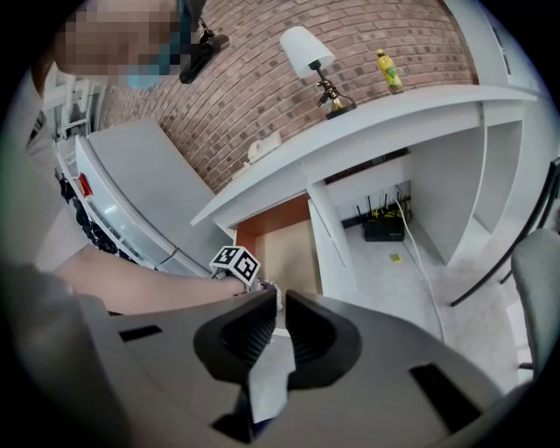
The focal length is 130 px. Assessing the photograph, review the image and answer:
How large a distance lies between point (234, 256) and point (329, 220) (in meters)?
0.269

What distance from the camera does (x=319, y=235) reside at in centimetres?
28.2

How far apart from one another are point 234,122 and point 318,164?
71.0cm

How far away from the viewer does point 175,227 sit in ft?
1.944

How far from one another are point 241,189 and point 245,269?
0.562 feet

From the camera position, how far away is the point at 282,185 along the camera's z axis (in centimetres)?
28.5

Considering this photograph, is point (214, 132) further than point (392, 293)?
Yes

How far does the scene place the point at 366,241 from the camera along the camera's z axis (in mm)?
792

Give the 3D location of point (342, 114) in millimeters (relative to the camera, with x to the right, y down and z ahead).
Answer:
(217, -398, 368)

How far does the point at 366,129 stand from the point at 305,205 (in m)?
0.220

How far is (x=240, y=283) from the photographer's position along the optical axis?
259 mm

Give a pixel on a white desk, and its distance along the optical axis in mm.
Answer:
[368, 122], 133 mm

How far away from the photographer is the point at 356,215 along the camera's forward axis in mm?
865

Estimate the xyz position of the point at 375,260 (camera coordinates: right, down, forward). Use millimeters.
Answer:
(559, 212, 680)

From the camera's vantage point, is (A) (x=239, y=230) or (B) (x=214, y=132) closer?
(A) (x=239, y=230)

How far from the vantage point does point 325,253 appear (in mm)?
275

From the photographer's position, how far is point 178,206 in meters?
0.642

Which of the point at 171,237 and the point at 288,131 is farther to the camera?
the point at 288,131
